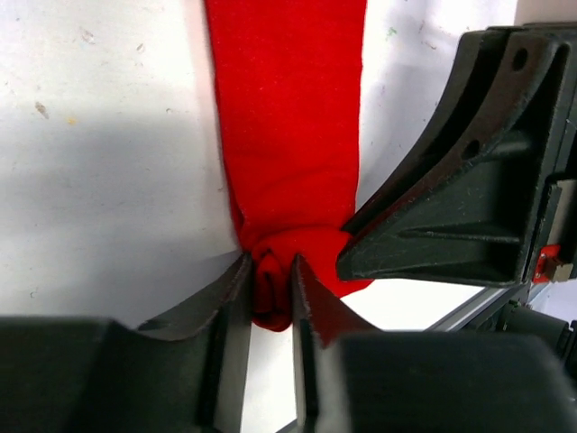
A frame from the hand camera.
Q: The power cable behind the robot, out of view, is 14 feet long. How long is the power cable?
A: 14 feet
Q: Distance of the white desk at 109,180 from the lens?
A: The z-distance from the camera to the white desk at 109,180 is 4.4 inches.
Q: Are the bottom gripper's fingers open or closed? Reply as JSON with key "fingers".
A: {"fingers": "closed"}
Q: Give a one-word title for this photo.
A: Gripping
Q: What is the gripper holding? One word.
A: Fabric
